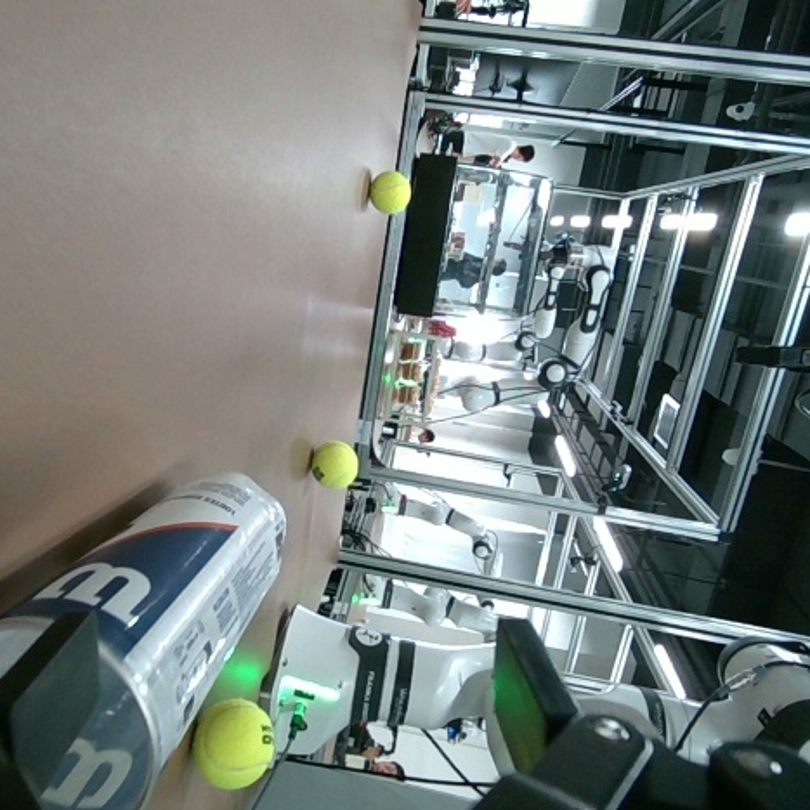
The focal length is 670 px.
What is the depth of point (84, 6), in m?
0.226
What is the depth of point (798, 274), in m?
1.897
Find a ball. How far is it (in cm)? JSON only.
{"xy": [233, 741], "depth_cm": 52.8}
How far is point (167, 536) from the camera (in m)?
0.279
